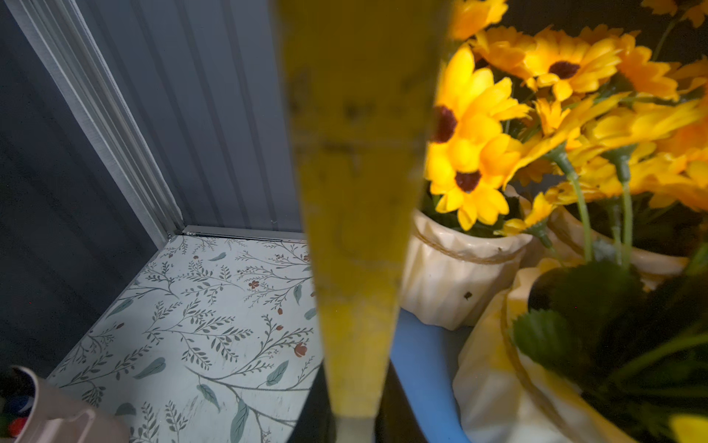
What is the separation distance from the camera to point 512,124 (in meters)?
0.117

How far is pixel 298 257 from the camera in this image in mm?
420

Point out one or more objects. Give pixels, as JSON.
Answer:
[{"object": "shelves", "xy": [356, 192]}]

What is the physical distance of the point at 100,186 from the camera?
375mm

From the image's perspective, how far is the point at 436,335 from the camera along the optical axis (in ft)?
0.590

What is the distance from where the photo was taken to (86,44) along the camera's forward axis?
315 millimetres

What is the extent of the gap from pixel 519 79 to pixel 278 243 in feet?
1.317

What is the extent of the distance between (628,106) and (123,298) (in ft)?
1.772

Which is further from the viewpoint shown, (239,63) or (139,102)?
(139,102)

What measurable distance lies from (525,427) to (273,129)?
0.392 meters

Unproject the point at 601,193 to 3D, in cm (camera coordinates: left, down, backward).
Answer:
(-11.9, -1.2, -11.9)

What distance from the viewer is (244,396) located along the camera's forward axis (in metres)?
0.273

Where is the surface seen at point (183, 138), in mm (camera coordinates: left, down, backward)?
(272, -123, -394)

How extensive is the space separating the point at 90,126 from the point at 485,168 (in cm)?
50.1

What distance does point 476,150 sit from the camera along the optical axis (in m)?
0.103

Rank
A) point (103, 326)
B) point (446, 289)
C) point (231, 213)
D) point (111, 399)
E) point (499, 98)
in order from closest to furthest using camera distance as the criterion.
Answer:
point (499, 98) → point (446, 289) → point (111, 399) → point (103, 326) → point (231, 213)

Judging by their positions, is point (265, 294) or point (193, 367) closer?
point (193, 367)

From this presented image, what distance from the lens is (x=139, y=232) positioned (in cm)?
44.3
